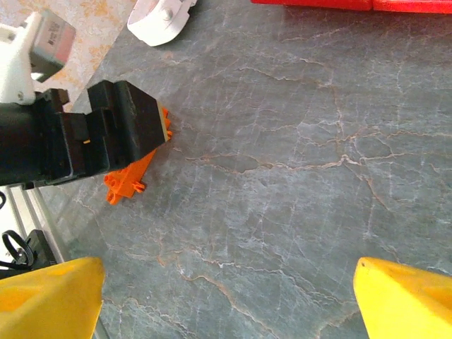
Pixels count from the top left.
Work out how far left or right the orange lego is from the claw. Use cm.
11.0 left
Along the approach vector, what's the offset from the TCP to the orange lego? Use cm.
18.2
